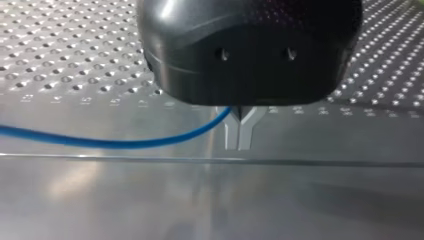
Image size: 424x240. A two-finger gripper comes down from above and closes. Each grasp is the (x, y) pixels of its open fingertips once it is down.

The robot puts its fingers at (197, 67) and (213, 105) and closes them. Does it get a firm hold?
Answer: No

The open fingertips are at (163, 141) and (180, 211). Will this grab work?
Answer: No

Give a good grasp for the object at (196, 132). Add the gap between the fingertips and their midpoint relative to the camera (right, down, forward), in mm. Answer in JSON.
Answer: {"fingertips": [[171, 146], [230, 121]], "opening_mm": 49, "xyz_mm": [-8, 2, 202]}

